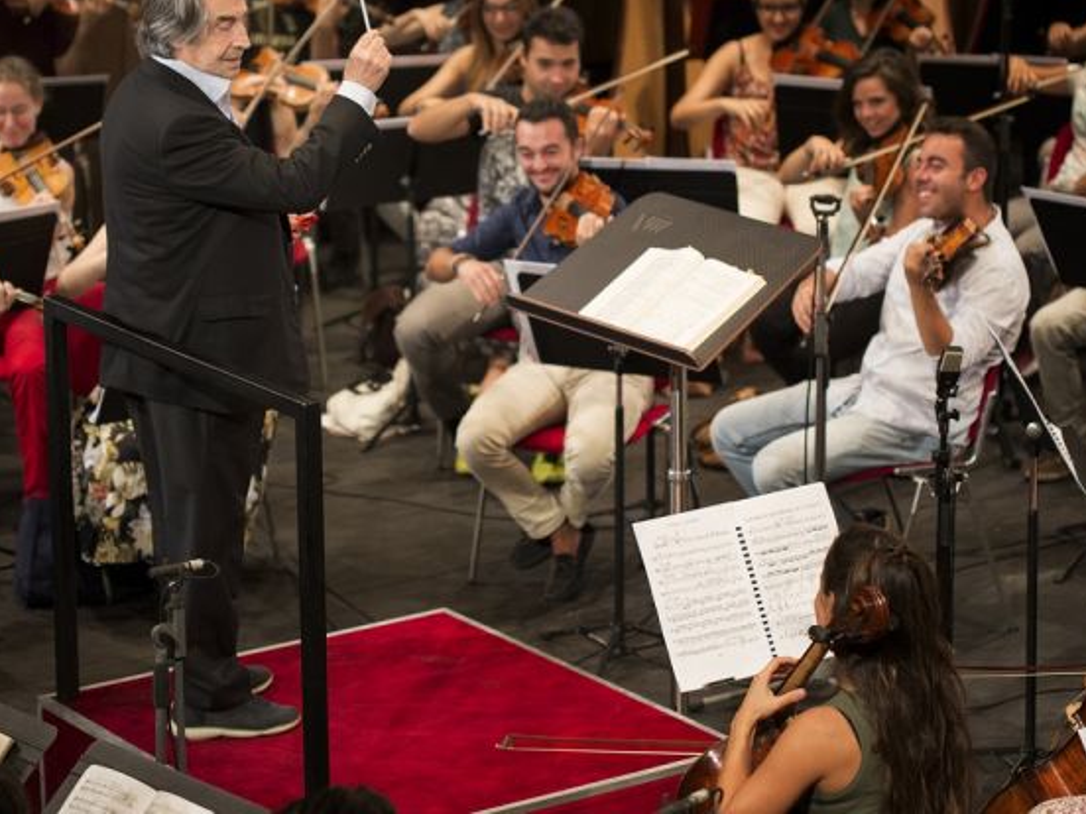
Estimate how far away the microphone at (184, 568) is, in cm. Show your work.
Edge pixels: (149, 570), (218, 567)
True size parallel to the image plane ~ 10.1 cm
Size in pixels = sqrt((218 - 149)**2 + (570 - 567)**2) = 69 px
Focal length ~ 4370 px
Distance from the camera = focal length * true size / size in pixels = 4370 * 10.1 / 69 = 639.7 cm
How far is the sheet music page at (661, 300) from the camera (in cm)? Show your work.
Edge pixels: (579, 315), (765, 281)
True size parallel to the image plane ~ 34.6 cm
Size in pixels = sqrt((765 - 579)**2 + (315 - 281)**2) = 189 px
Distance from the camera = focal length * true size / size in pixels = 4370 * 34.6 / 189 = 800.0 cm
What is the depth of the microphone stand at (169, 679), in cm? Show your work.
Edge pixels: (169, 565), (170, 764)
True size parallel to the image plane ~ 29.2 cm
Size in pixels = sqrt((170 - 169)**2 + (764 - 565)**2) = 199 px
Distance from the camera = focal length * true size / size in pixels = 4370 * 29.2 / 199 = 641.2 cm
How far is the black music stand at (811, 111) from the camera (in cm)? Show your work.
Edge pixels: (784, 74), (784, 158)
True size parallel to the image plane ~ 25.3 cm
Size in pixels = 158 - 74 = 84 px
Distance from the camera = focal length * true size / size in pixels = 4370 * 25.3 / 84 = 1316.2 cm
